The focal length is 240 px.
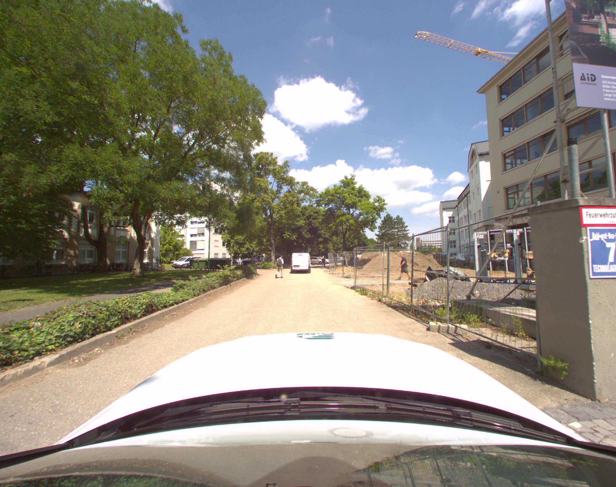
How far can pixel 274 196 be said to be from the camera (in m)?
26.9

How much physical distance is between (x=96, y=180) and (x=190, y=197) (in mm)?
2680

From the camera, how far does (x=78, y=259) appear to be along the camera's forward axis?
22.7 meters

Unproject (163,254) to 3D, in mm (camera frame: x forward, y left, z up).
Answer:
(44377, 26778, -2096)

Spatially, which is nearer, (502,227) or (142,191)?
(502,227)

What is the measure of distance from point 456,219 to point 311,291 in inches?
3230

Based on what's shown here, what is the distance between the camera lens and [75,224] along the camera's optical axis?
876 inches

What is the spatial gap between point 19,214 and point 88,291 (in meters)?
4.33

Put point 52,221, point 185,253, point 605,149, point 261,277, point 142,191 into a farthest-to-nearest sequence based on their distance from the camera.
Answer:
point 185,253 > point 261,277 > point 52,221 > point 142,191 > point 605,149

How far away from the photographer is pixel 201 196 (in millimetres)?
9753

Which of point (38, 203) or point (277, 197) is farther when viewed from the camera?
point (277, 197)

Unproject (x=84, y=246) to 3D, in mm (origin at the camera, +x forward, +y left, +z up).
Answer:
(23388, 21715, -291)

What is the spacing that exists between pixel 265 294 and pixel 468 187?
69.2 metres

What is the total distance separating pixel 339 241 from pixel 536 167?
6211cm

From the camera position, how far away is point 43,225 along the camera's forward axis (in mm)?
11220

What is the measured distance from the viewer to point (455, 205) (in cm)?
7670

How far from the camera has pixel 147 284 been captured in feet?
39.3

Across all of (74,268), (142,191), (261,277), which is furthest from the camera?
(74,268)

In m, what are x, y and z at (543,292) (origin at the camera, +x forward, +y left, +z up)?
(2.66, -2.70, -0.55)

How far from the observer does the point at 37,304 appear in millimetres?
7108

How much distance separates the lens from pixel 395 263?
27397mm

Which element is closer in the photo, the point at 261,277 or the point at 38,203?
the point at 38,203

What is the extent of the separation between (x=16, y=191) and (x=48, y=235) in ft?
13.7
